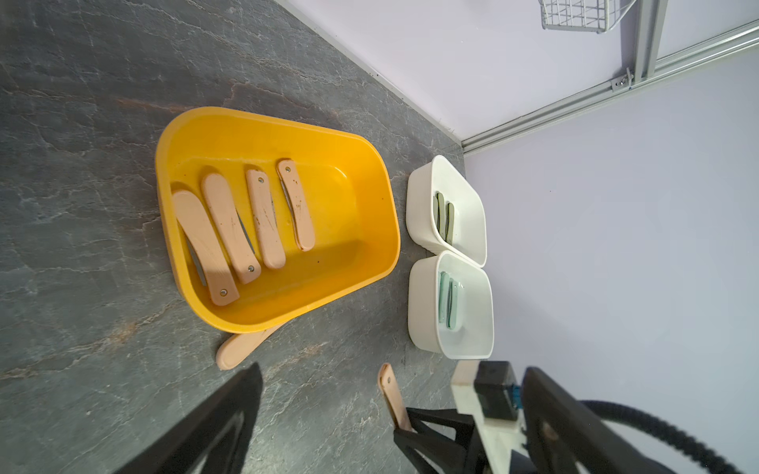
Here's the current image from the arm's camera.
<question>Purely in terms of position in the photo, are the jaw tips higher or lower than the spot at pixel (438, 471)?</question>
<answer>Higher</answer>
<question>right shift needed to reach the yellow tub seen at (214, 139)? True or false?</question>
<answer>False</answer>
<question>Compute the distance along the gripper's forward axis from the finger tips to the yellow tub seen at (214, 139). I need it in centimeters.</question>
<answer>17.8 centimeters</answer>
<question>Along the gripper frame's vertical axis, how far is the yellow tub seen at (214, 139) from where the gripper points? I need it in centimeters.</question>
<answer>Up 5.2 centimeters</answer>
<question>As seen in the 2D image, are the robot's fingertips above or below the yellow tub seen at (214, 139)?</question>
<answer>Below</answer>
